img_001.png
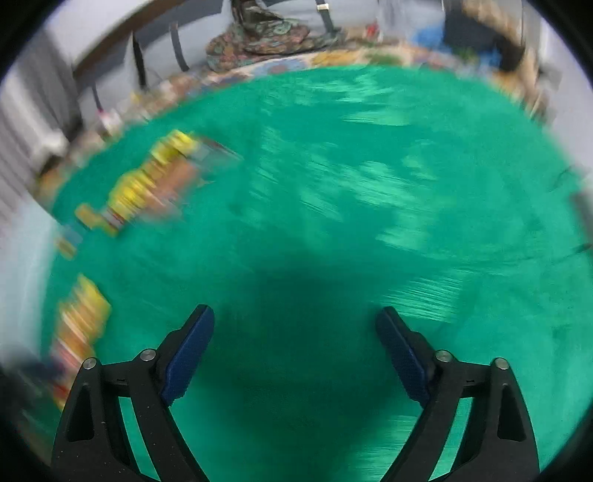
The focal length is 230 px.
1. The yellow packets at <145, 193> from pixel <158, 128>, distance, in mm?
That's roughly 190 mm.
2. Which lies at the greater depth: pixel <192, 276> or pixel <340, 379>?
My answer is pixel <192, 276>.
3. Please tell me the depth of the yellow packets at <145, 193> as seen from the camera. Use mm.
Close to 192 mm.
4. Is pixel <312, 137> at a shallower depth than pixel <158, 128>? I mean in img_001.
Yes.
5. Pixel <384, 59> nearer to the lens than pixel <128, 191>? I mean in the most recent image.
No.
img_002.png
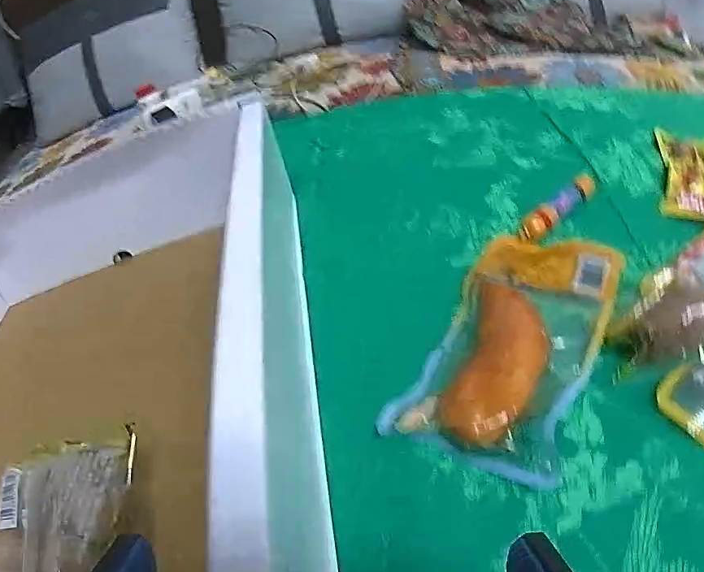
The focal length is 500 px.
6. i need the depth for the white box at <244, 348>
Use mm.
That's 147 mm.
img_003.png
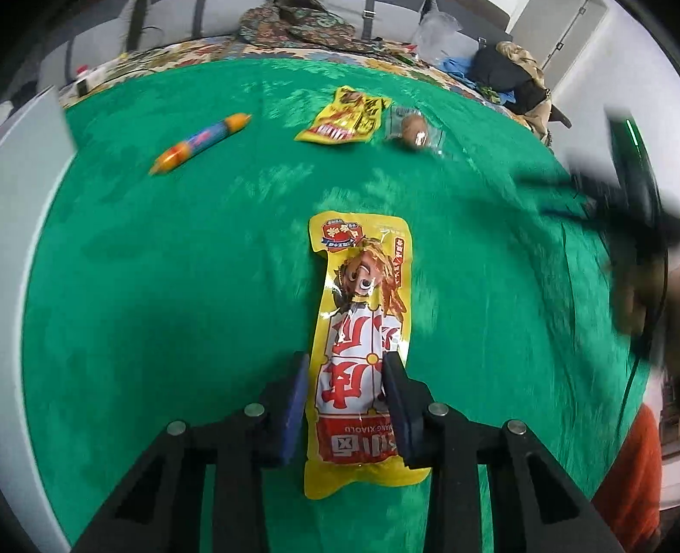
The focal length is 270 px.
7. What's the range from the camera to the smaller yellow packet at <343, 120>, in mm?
The depth is 219 mm.
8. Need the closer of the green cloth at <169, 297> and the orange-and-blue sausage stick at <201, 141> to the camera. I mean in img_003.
The green cloth is closer.
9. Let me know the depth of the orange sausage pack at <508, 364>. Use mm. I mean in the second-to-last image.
About 228 mm.
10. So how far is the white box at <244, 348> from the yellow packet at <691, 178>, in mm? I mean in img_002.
I get 381 mm.
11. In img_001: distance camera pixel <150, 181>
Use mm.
The depth is 201 mm.
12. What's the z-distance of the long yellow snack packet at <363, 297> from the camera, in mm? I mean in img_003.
Its depth is about 122 mm.
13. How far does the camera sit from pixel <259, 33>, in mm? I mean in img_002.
It's 1150 mm away.
